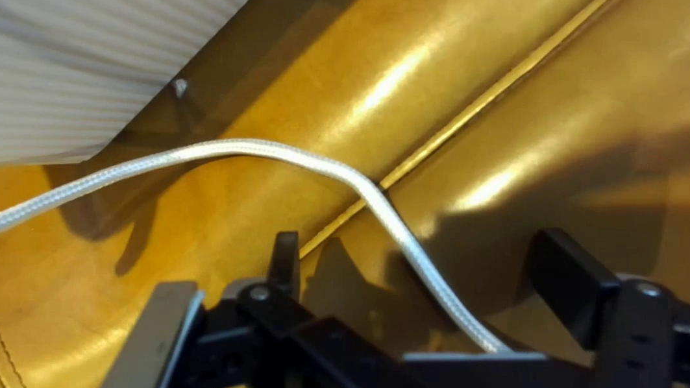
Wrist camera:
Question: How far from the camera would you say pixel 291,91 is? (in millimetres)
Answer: 202 mm.

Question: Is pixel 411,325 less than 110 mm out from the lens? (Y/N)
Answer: N.

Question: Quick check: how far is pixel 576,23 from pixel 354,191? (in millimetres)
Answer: 102 mm.

